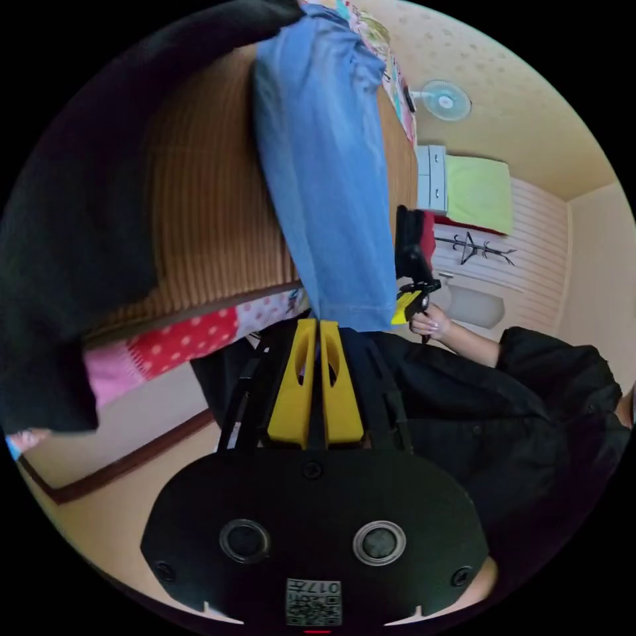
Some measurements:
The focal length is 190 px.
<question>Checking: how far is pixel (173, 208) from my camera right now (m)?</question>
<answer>~0.116 m</answer>
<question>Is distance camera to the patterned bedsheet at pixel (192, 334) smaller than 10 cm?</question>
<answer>no</answer>
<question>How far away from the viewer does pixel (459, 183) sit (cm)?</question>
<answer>~137.1 cm</answer>
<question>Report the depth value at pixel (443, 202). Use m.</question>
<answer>~1.503 m</answer>
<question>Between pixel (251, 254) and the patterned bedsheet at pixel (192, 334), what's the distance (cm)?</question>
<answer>~11.5 cm</answer>
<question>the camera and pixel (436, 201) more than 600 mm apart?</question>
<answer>yes</answer>
